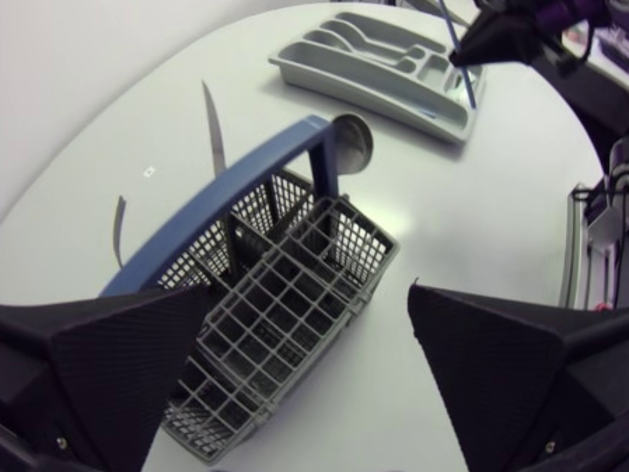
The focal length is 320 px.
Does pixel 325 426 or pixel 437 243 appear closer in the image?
pixel 325 426

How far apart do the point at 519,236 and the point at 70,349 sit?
465mm

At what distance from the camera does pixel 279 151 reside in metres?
0.16

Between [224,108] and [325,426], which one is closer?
[325,426]

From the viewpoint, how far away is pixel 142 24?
0.51 m

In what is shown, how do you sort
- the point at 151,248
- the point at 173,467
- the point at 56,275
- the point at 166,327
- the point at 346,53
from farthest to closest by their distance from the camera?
the point at 346,53, the point at 56,275, the point at 173,467, the point at 151,248, the point at 166,327

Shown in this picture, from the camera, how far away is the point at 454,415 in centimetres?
7.2

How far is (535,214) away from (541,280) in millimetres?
106

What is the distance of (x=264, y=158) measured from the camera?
15.7cm

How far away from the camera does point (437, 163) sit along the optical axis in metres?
0.43

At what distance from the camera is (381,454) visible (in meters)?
0.26

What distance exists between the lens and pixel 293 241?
0.810 feet

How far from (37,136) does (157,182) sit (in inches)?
13.05

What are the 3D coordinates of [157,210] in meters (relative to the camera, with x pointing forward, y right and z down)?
(0.404, -0.218, -0.032)

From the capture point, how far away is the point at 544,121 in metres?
0.49

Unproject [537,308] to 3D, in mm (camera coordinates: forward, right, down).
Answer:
(55, 48, 17)

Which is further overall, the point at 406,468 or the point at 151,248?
the point at 406,468

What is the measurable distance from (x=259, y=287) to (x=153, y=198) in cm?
27.9

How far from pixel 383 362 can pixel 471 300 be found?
0.27 meters

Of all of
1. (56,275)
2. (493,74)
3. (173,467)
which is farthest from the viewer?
(493,74)

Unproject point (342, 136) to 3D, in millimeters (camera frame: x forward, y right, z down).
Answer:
(228, 21, -74)

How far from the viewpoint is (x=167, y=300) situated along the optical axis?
3.05 inches

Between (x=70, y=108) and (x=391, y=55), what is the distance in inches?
26.84
